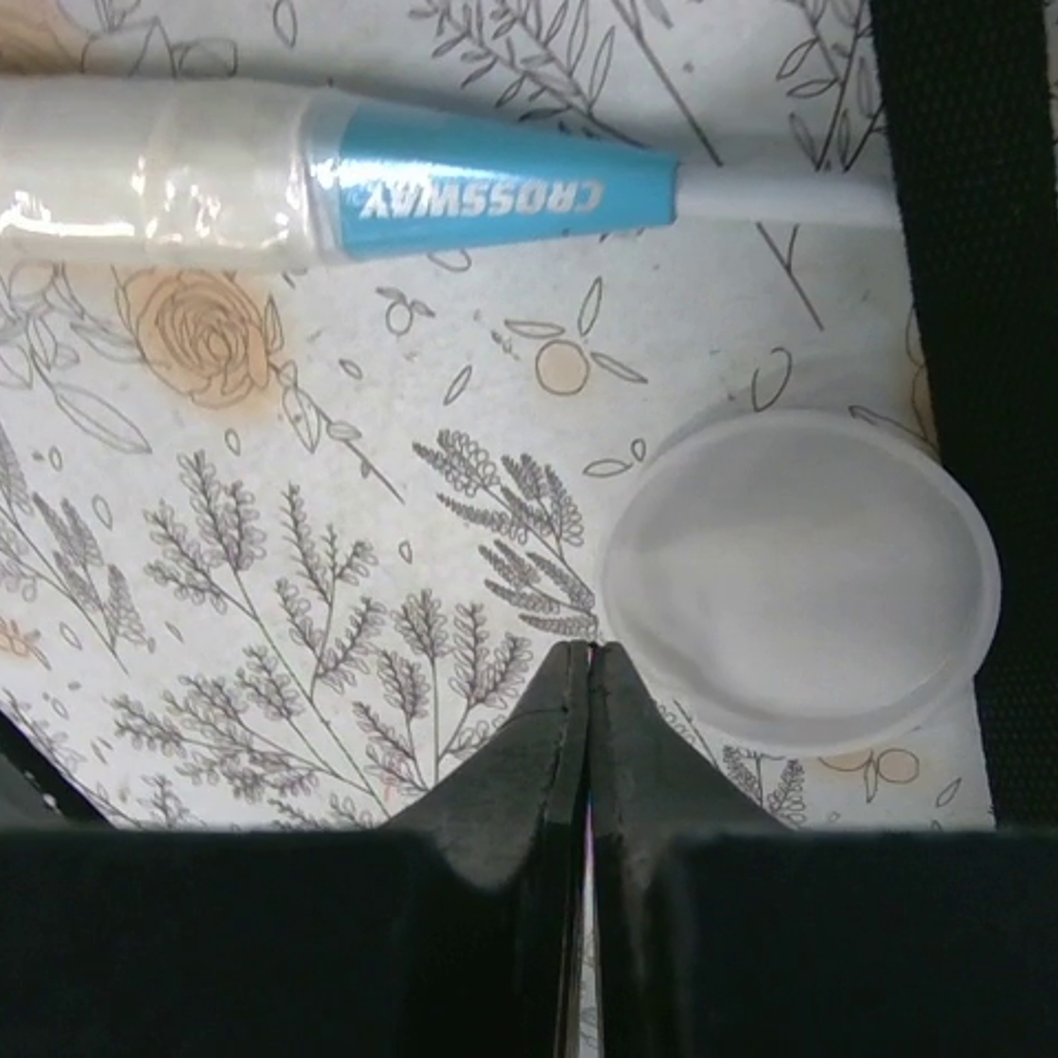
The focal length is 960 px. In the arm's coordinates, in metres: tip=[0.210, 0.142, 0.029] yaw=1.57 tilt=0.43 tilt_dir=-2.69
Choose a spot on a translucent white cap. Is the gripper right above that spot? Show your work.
Translucent white cap: pixel (796, 574)
Going straight down, the gripper lands at: (620, 574)
Gap right in the picture ≈ 0.031 m
Gap up in the picture ≈ 0.003 m
Picture right, in the arm's axes = (cos(yaw), sin(yaw)) = (cos(1.57), sin(1.57)) = (0.001, 1.000)
Picture up, in the arm's axes = (-sin(yaw), cos(yaw)) = (-1.000, 0.001)
Move = gap right × picture right + gap up × picture up = 0.031 × (0.001, 1.000) + 0.003 × (-1.000, 0.001) = (-0.003, 0.031) m
Target = tip + move = (0.210, 0.142) + (-0.003, 0.031) = (0.207, 0.173) m
Distance to move = √((-0.003)² + 0.031²) = 0.031 m
Lined up (within 0.02 m)? 0.031 ≥ 0.02, so no
